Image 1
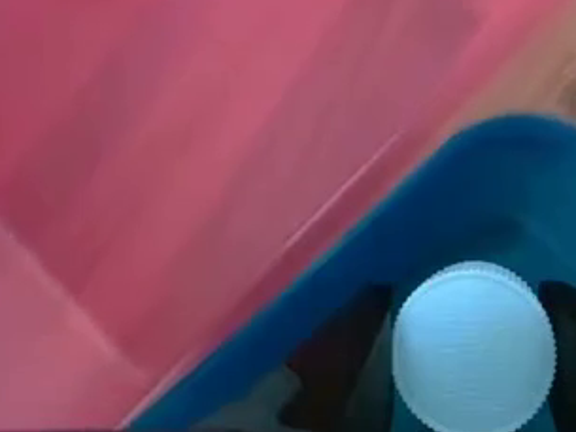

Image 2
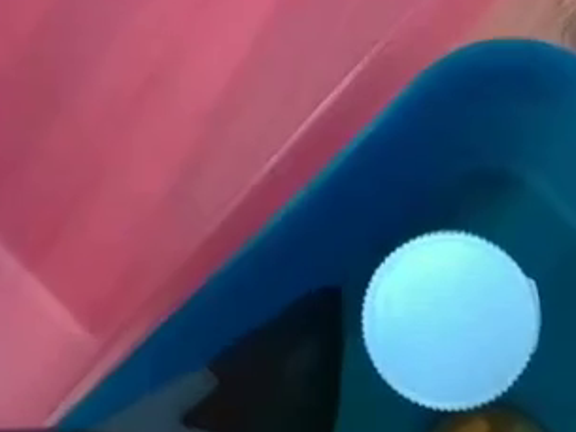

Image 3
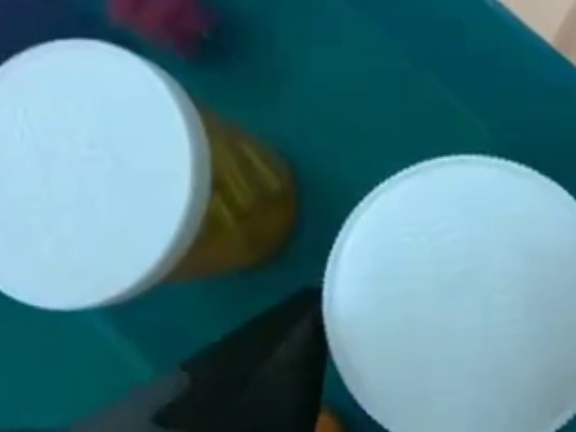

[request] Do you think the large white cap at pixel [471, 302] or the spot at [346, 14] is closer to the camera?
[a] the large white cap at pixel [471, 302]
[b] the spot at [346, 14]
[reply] [a]
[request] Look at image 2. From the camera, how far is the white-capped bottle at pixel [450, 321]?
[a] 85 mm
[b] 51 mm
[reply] [a]
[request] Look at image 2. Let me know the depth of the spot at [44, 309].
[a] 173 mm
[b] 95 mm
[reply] [a]
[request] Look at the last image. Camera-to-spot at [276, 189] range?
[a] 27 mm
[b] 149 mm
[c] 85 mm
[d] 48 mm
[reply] [b]
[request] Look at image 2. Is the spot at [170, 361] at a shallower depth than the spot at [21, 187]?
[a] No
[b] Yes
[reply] [b]
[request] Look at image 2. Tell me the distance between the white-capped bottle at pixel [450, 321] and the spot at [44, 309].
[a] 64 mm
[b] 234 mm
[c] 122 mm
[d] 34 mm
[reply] [c]
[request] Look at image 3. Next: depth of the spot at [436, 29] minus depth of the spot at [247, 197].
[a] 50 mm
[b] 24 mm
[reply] [b]
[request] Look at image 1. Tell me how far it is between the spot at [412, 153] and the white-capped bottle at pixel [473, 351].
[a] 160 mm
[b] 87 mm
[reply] [b]
